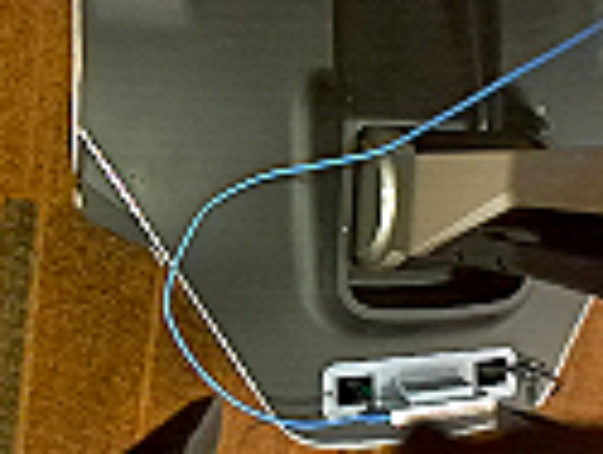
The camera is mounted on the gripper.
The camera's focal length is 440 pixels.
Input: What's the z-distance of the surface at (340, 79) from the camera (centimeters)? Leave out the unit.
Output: 41.6
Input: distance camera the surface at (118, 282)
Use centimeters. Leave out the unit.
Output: 66.0
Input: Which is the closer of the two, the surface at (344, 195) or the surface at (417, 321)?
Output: surface at (344, 195)
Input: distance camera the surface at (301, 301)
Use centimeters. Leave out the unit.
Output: 41.6
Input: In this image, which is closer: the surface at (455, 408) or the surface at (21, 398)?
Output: surface at (455, 408)
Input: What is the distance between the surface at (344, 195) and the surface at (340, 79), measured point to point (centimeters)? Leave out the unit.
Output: 11.6
